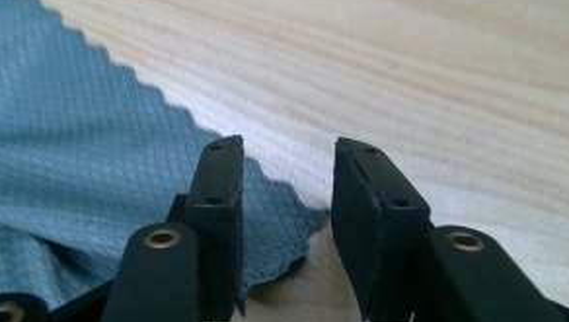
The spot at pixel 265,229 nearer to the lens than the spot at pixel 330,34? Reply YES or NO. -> YES
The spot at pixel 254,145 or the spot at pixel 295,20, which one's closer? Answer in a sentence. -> Between the spot at pixel 254,145 and the spot at pixel 295,20, the nearer to the camera turns out to be the spot at pixel 254,145.
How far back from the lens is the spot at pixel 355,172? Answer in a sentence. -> The spot at pixel 355,172 has a depth from the camera of 87 millimeters.
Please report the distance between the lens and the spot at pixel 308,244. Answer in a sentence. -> The photo places the spot at pixel 308,244 at a depth of 99 millimeters.
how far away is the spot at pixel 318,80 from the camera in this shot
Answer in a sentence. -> The estimated depth of the spot at pixel 318,80 from the camera is 137 millimeters.
